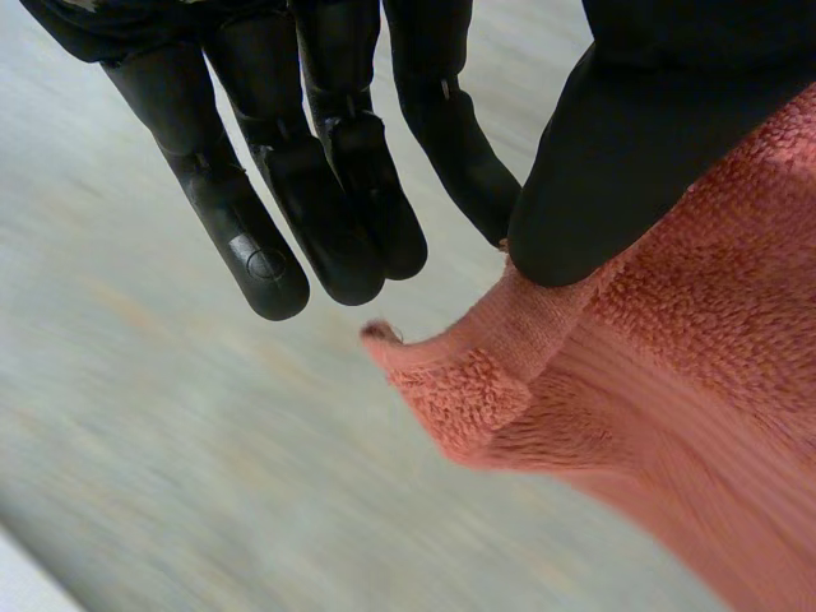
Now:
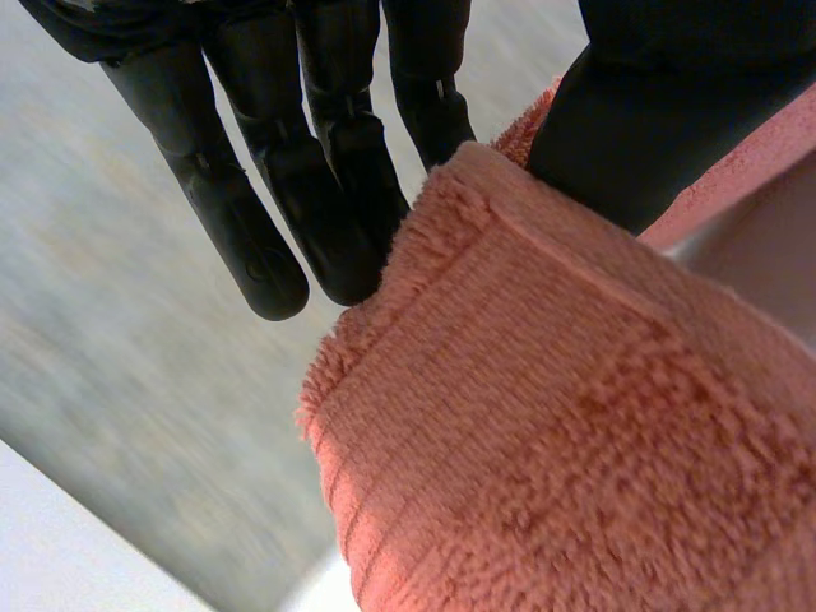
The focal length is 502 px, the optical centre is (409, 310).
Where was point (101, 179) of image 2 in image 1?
[268, 379]
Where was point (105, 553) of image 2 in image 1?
out of view
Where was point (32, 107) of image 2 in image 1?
[200, 322]
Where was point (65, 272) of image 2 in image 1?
[244, 491]
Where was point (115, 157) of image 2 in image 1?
[279, 352]
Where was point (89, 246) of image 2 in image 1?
[265, 457]
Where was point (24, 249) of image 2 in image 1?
[204, 472]
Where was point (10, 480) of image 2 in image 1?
out of view
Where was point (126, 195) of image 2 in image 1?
[295, 391]
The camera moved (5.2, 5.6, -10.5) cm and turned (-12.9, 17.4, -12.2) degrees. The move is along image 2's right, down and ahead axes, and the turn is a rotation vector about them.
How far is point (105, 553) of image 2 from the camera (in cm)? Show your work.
Match in image 1: out of view, so can't triangulate
Estimated depth ≈ 47.4 cm
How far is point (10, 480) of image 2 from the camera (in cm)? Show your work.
Match in image 1: out of view, so can't triangulate
Estimated depth ≈ 46.0 cm
